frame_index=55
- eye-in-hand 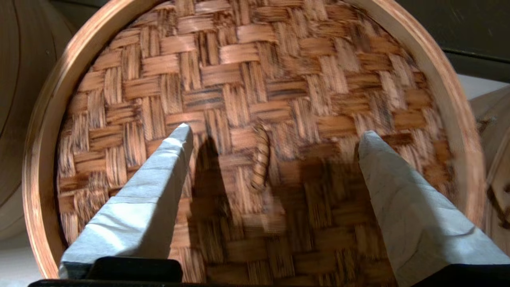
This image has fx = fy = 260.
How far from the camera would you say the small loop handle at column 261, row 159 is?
6.0 in
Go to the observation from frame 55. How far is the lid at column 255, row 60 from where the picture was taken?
6.4 in
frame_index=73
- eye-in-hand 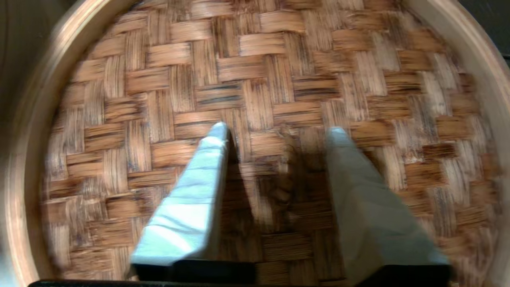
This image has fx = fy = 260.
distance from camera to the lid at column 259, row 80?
5.4 in
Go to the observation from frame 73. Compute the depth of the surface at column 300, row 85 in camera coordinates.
5.4 in
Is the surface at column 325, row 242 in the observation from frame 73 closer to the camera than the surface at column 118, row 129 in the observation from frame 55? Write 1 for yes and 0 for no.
1
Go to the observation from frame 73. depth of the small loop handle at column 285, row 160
5.2 in
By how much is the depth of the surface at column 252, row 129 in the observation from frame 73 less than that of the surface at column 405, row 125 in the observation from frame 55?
1.2 in
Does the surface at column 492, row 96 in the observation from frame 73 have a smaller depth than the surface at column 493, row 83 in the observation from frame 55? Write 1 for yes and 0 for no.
1
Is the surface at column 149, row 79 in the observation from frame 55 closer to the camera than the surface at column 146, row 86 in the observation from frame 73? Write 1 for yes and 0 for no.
0
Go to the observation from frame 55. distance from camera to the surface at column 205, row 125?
6.2 in
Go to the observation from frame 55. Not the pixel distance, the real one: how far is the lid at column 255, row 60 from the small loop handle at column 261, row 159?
2.5 in
